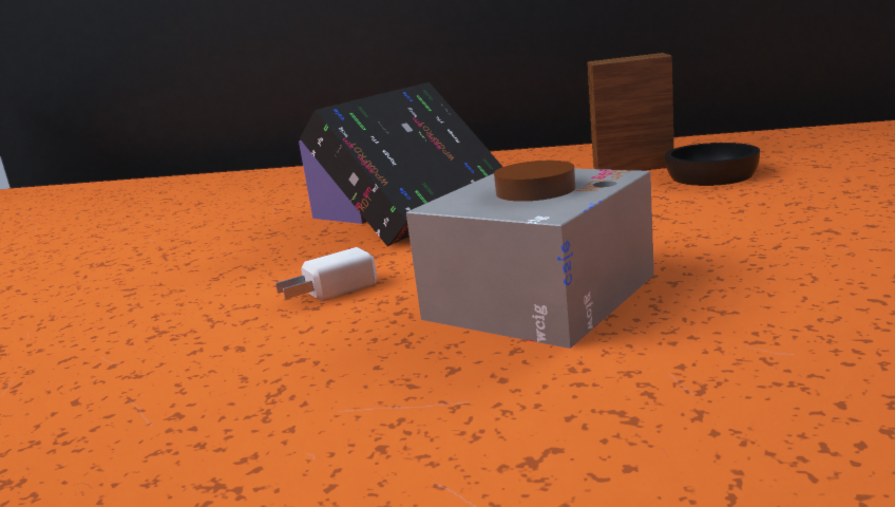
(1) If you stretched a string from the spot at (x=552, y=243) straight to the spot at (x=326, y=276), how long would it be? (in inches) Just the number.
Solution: 6
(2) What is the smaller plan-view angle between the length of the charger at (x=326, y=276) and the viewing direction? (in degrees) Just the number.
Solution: 61
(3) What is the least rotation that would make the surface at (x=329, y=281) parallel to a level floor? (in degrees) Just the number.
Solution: 90
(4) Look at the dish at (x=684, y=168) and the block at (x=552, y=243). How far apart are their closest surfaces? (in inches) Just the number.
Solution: 7
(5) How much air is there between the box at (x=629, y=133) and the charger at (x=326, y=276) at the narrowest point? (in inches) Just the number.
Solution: 10
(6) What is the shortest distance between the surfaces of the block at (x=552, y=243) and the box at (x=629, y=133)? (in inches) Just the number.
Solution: 8
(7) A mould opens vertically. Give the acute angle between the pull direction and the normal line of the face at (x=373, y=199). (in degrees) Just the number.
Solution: 90
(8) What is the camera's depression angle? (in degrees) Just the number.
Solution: 18
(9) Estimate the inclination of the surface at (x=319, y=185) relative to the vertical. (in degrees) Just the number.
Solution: 0
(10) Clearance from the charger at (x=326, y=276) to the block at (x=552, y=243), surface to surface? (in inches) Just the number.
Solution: 2
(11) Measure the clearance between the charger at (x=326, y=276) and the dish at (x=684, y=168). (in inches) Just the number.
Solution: 10
